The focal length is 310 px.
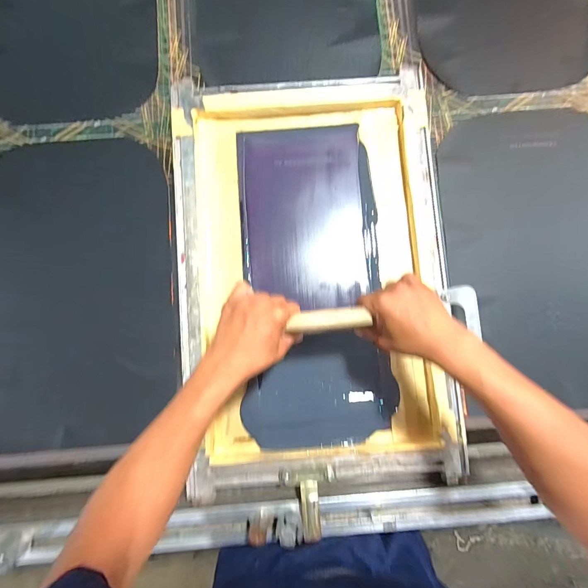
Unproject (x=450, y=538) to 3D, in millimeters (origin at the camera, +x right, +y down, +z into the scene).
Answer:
(639, 996, 1255)

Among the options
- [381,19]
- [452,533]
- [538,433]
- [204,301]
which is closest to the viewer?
[538,433]

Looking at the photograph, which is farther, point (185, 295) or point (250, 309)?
point (185, 295)

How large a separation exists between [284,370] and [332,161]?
0.364 meters

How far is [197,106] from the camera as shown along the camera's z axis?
1.694 feet

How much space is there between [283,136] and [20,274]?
504 mm

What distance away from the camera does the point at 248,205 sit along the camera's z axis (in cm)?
52.9

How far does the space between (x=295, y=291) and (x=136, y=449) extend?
305 mm

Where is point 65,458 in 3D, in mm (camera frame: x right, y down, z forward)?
(-367, 265, 508)

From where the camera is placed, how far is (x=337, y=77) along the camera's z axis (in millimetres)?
529

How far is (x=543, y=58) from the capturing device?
0.534m

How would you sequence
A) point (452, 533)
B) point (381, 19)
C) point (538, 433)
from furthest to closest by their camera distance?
point (452, 533) → point (381, 19) → point (538, 433)

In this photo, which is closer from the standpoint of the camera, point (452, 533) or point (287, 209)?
point (287, 209)

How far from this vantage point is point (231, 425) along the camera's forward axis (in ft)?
1.625

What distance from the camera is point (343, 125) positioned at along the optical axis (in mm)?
539

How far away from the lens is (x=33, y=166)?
0.528 meters

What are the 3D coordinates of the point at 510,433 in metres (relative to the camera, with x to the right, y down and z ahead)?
(0.206, 0.133, 0.291)

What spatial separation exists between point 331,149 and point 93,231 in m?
0.447

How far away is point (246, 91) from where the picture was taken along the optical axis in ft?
1.703

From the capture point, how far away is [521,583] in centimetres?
122.6

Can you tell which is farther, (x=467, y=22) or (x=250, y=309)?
(x=467, y=22)

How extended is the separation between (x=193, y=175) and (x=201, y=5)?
32.9 cm

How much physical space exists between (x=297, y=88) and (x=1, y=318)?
61.9cm
